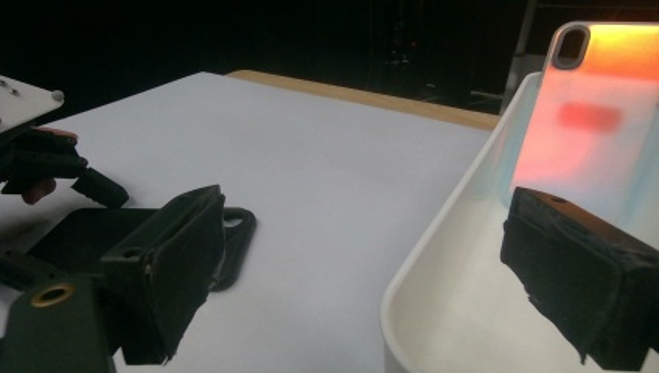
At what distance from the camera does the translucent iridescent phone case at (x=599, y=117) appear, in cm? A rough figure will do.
25 cm
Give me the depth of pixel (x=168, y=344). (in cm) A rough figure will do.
7 cm
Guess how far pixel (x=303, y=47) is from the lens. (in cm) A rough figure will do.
156 cm
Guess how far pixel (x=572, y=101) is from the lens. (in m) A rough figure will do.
0.25 m
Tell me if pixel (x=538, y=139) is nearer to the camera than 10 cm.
no
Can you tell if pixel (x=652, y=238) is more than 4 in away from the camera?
yes
